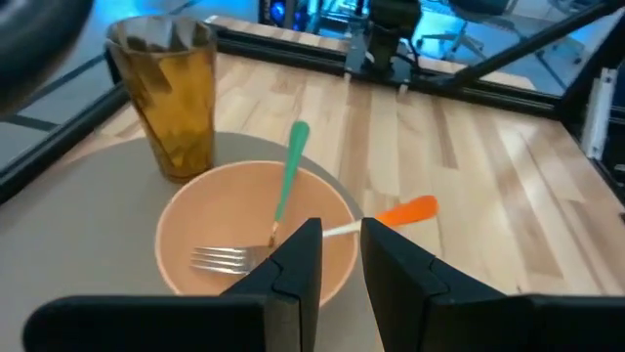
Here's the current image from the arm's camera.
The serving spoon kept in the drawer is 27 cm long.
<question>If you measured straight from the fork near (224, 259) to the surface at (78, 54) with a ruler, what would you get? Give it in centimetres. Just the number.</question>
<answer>260.1</answer>
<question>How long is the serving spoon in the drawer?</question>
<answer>The serving spoon in the drawer is 27 cm long.</answer>
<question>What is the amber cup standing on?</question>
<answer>The amber cup is standing on a round gray mat.</answer>
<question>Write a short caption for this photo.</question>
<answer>A robot gripper reaches toward a simple place setting on a light wooden table.</answer>
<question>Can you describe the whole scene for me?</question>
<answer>A black gripper points at a peach-colored dish holding a fork with a green handle and another item with an orange handle. The dish and an amber cup sit on a round gray mat on a wooden tabletop. Behind the table there is a black frame and a blurry room with an office chair.</answer>
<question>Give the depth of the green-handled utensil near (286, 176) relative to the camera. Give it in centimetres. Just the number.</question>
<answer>28.8</answer>
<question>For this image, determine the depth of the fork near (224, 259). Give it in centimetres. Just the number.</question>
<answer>27.3</answer>
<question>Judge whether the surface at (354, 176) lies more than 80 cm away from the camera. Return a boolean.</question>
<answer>False</answer>
